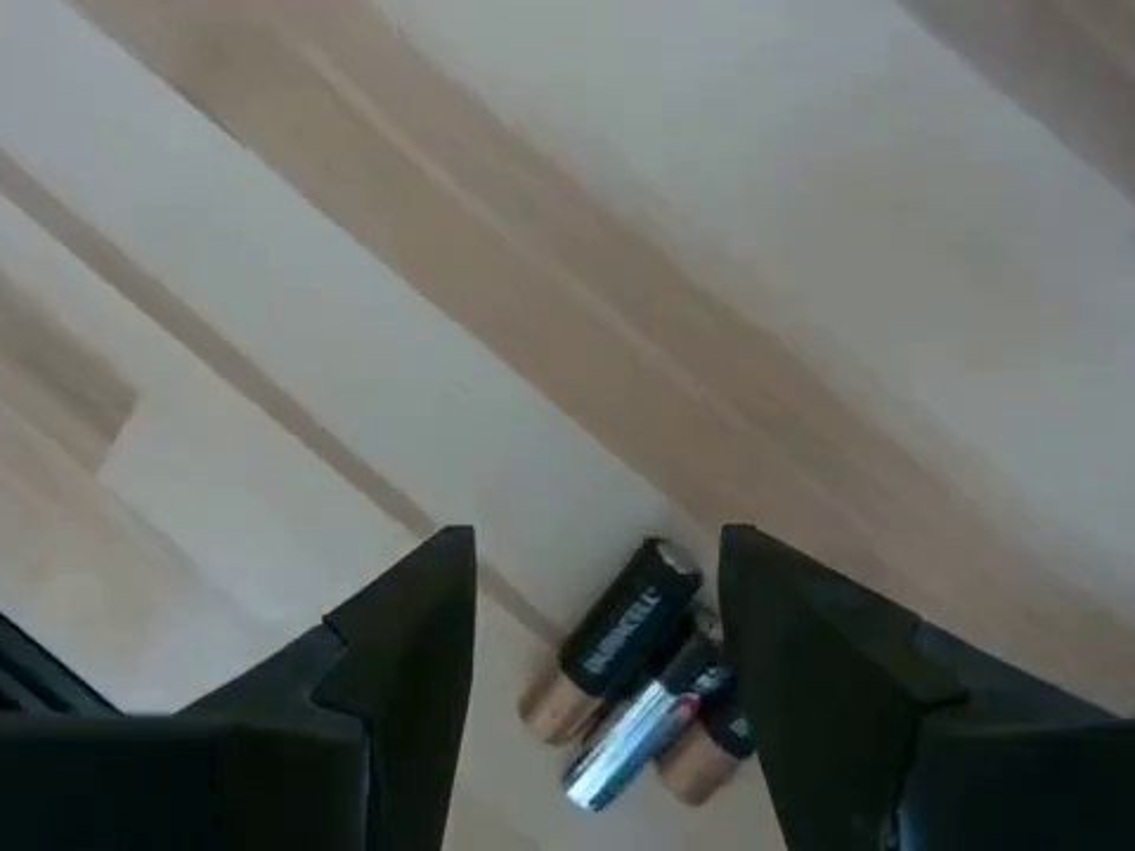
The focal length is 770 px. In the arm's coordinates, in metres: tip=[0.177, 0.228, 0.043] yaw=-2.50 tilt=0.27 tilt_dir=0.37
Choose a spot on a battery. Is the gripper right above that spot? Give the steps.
Battery: pixel (639, 613)
Going straight down, the gripper lands at: (636, 451)
Error right in the image ≈ 0.003 m
Error up in the image ≈ -0.032 m
Image right, in the arm's axes = (cos(yaw), sin(yaw)) = (cos(-2.50), sin(-2.50)) = (-0.801, -0.598)
Image up, in the arm's axes = (-sin(yaw), cos(yaw)) = (0.598, -0.801)
Move = error right · image right + error up · image up = 0.003 · (-0.801, -0.598) + (-0.032) · (0.598, -0.801) = (-0.022, 0.024) m
Target = tip + move = (0.177, 0.228) + (-0.022, 0.024) = (0.155, 0.252) m
Length of the move = √((-0.022)² + 0.024²) = 0.033 m
Lined up (within 0.02 m)? 0.033 ≥ 0.02, so no
